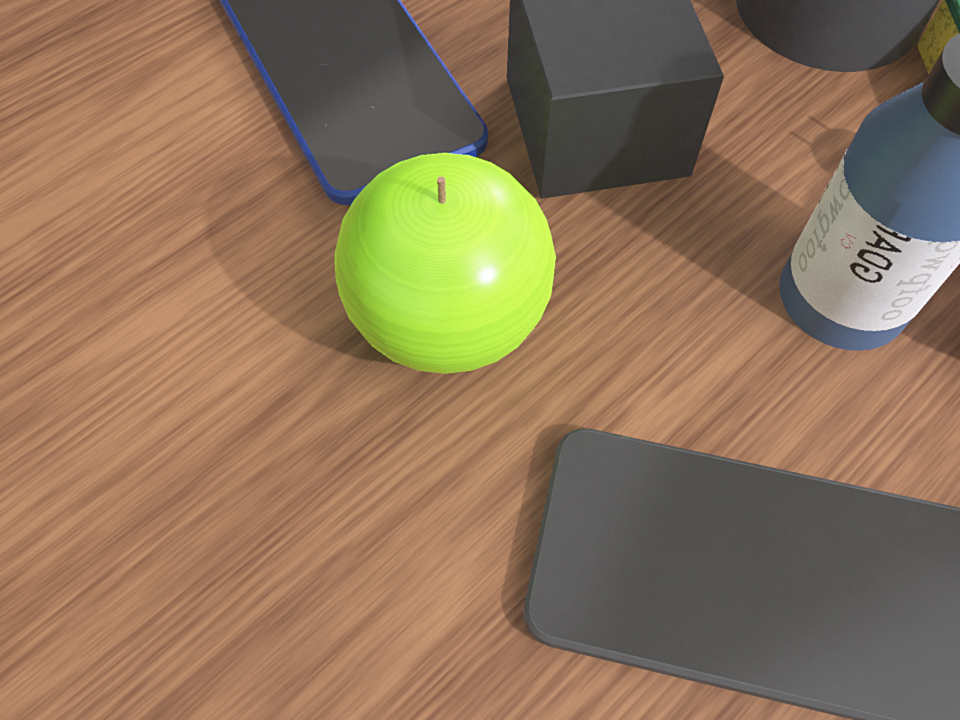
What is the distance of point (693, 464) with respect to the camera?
0.303 meters

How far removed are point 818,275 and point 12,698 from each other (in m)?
0.299

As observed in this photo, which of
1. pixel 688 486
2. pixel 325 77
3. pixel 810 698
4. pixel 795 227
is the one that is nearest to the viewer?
pixel 810 698

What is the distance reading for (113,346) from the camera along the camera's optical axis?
0.333m

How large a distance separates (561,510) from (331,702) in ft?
0.309

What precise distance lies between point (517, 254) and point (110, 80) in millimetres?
232

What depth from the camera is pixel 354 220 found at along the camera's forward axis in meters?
0.288

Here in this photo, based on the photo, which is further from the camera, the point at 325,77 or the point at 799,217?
the point at 325,77

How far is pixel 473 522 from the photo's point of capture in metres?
0.301

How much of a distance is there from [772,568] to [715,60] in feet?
0.596

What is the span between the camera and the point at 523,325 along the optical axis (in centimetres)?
29.2

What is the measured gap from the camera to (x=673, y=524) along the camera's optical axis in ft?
0.961

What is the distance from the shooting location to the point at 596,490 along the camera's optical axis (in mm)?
298

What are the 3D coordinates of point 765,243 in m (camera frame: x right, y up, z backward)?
(0.115, 0.047, -0.357)

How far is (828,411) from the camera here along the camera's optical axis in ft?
1.056

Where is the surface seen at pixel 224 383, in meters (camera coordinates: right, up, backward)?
(-0.094, -0.009, -0.326)

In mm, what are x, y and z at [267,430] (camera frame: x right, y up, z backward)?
(-76, -25, -317)

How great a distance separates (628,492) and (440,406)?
7.4 centimetres

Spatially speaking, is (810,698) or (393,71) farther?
(393,71)

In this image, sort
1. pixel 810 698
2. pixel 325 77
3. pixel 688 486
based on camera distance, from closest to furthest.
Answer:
pixel 810 698 → pixel 688 486 → pixel 325 77

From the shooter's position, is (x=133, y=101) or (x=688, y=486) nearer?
(x=688, y=486)

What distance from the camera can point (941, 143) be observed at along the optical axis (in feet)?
0.833

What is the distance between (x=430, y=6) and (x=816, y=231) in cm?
21.8
